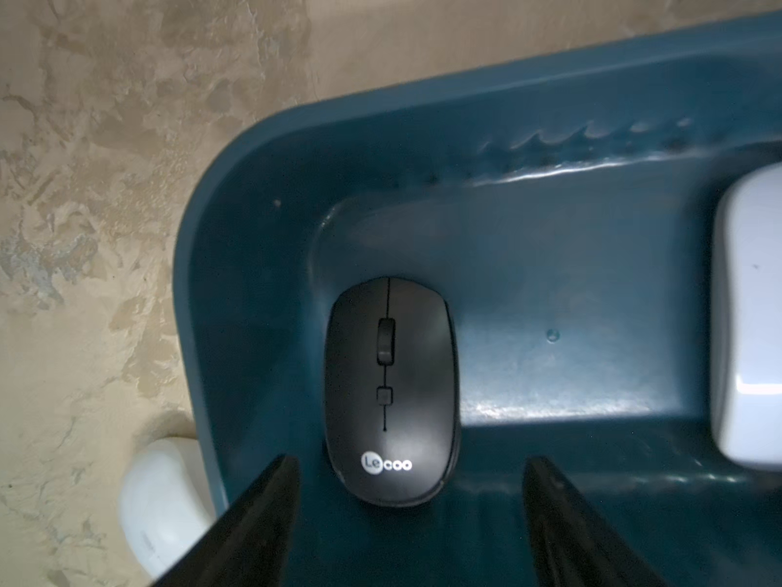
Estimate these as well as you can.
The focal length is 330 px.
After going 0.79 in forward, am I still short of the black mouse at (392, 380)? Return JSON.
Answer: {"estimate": true}
